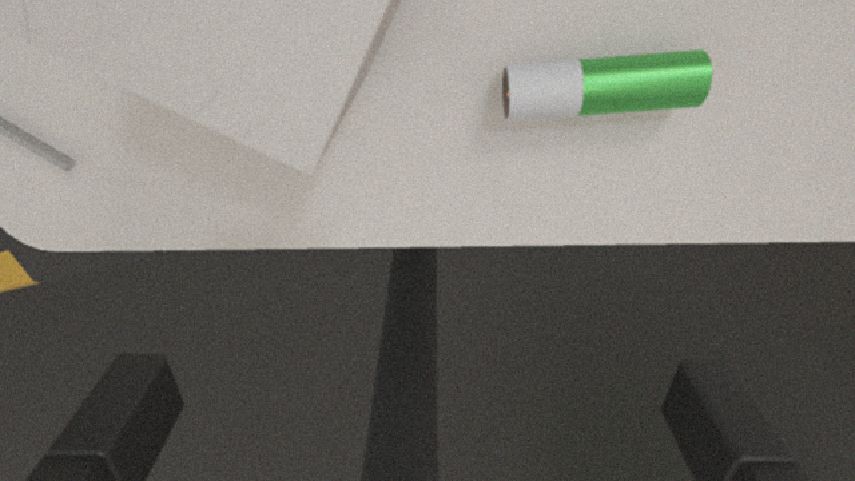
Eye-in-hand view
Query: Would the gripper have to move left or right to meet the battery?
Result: Right.
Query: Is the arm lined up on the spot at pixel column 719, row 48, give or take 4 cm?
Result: No.
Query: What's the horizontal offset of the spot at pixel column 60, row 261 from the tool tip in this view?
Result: Left by 12.4 cm.
